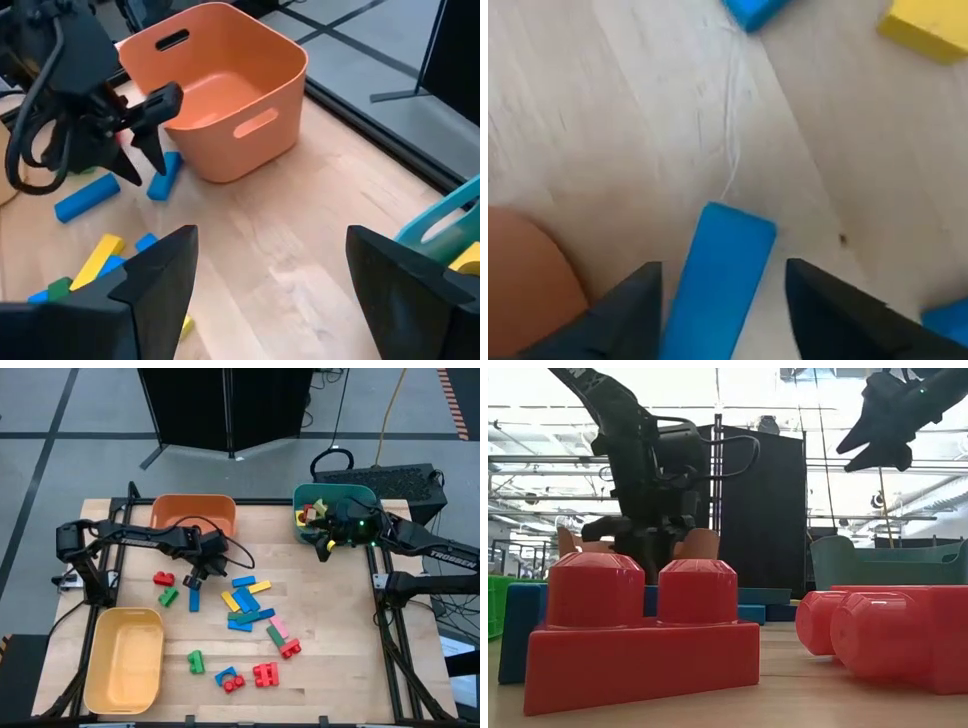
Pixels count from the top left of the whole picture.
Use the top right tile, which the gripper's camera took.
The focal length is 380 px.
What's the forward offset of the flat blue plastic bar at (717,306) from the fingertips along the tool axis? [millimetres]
8mm
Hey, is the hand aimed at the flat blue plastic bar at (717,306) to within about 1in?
yes
